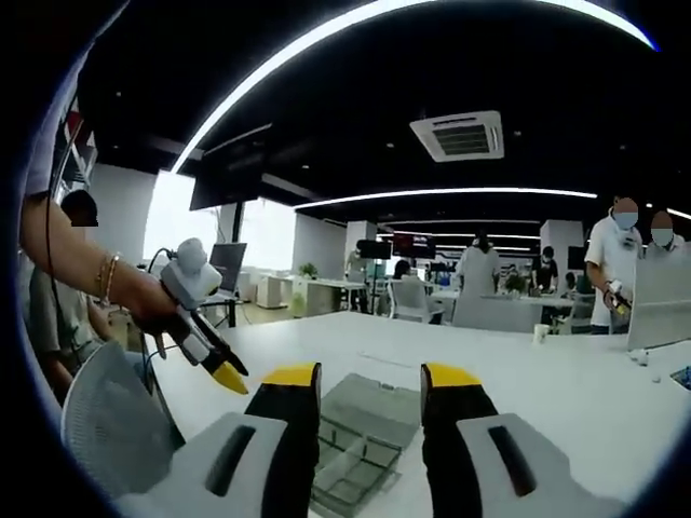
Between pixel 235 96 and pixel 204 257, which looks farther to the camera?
pixel 235 96

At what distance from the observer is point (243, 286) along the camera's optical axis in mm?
4533

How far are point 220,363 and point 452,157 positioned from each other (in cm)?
306.4

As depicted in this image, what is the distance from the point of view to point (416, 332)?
1011 millimetres

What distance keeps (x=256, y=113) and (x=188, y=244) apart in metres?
2.895

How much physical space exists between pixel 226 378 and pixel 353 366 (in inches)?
17.29

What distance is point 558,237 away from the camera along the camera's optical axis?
3.839 metres

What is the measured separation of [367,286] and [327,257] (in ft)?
6.126

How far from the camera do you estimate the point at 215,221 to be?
3805 mm

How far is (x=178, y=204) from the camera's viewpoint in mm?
3121

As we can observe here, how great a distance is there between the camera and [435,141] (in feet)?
7.445

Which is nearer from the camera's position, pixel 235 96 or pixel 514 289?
pixel 235 96

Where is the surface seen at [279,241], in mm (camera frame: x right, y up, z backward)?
(-2070, 548, -5282)

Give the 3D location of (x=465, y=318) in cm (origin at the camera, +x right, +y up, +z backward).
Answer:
(56.0, -30.4, -113.9)

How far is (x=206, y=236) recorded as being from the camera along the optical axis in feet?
11.999

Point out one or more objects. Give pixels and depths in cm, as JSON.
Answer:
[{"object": "desk", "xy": [540, 378], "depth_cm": 43.1}, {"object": "fixture", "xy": [363, 437], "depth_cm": 24.1}]

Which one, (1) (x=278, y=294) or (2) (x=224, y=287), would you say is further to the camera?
(1) (x=278, y=294)

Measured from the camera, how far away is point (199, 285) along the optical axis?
0.722 feet
